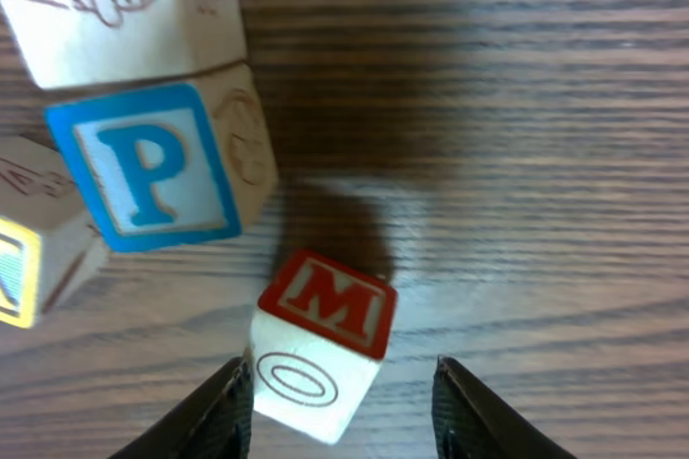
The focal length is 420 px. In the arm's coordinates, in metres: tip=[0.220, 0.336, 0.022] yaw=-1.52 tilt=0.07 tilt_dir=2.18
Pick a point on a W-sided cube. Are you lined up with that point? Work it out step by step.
W-sided cube: at (323, 316)
Where the gripper would land: (339, 379)
Gap right in the image ≈ -0.004 m
Gap up in the image ≈ 0.013 m
Image right, in the arm's axes = (cos(yaw), sin(yaw)) = (cos(-1.52), sin(-1.52)) = (0.051, -0.999)
Image up, in the arm's axes = (-sin(yaw), cos(yaw)) = (0.999, 0.051)
Move = gap right × image right + gap up × image up = -0.004 × (0.051, -0.999) + 0.013 × (0.999, 0.051) = (0.013, 0.005) m
Goal = tip + move = (0.220, 0.336) + (0.013, 0.005) = (0.233, 0.341) m
Distance to move = √(0.013² + 0.005²) = 0.014 m
Lined up (within 0.02 m)? 0.014 < 0.02, so yes
